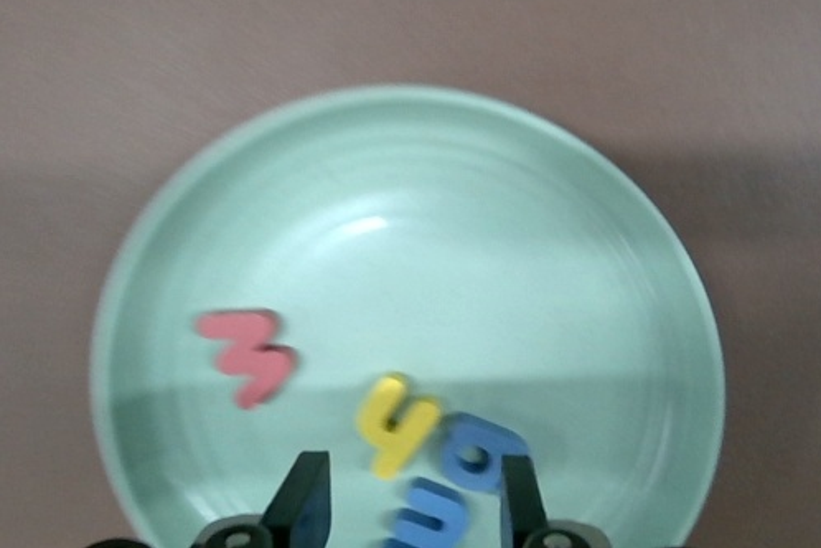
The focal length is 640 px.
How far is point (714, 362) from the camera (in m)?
0.194
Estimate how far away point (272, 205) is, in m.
0.212
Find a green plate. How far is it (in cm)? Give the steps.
Location: (432, 235)
Edges: (129, 514), (665, 222)
Size in the image = √((665 − 129)² + (514 − 222)²) = 610 px
Physical size ≈ 19.5 cm
Distance from the camera = focal length × physical size ÷ size in the image = 640 × 19.5 ÷ 610 = 20.5 cm
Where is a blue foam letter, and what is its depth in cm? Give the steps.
Location: (432, 524)
Edges: (397, 520), (453, 546)
Size in the image = √((453 − 397)² + (546 − 520)²) = 62 px
Physical size ≈ 2.3 cm
Distance from the camera = focal length × physical size ÷ size in the image = 640 × 2.3 ÷ 62 = 23.7 cm
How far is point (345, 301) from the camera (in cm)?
22.0
